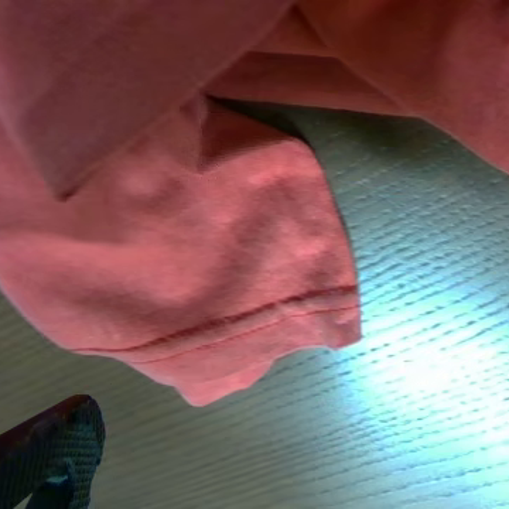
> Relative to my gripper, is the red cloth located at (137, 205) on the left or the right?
left
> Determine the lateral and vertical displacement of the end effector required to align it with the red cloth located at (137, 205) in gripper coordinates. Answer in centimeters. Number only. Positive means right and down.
[-5.0, -2.8]
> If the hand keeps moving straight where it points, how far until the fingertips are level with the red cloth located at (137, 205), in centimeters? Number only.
5.0
